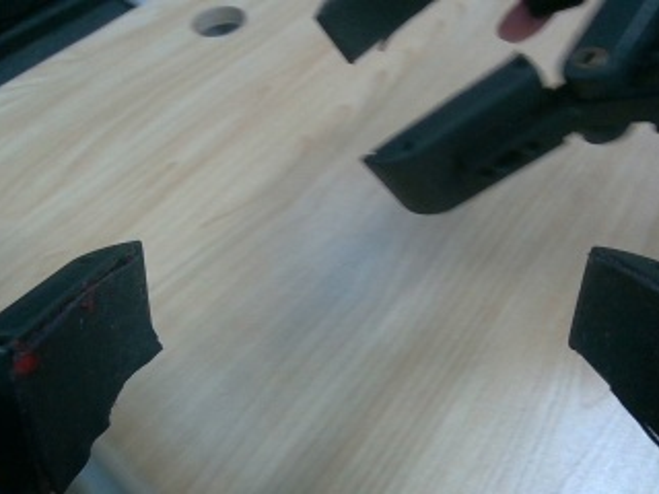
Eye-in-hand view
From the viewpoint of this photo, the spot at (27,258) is 27.2 centimetres away.
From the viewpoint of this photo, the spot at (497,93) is 8.7 centimetres away.
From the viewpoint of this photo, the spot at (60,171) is 31.1 centimetres away.
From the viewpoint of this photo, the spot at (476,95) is 8.9 centimetres away.
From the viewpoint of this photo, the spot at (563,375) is 22.1 centimetres away.
